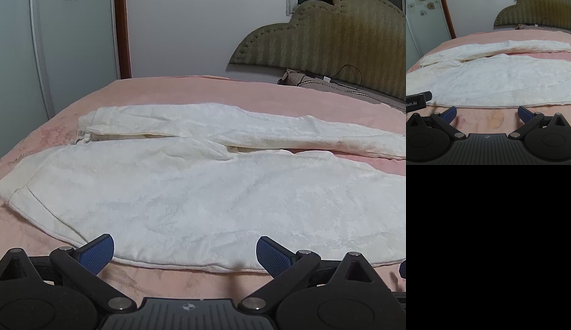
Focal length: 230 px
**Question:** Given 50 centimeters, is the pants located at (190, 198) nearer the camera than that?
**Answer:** Yes.

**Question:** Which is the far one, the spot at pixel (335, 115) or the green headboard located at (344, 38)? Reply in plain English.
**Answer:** That's the green headboard located at (344, 38).

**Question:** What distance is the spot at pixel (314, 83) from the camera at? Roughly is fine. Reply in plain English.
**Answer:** Approximately 114 centimeters.

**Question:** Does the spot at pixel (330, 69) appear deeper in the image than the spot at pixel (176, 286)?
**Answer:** Yes.

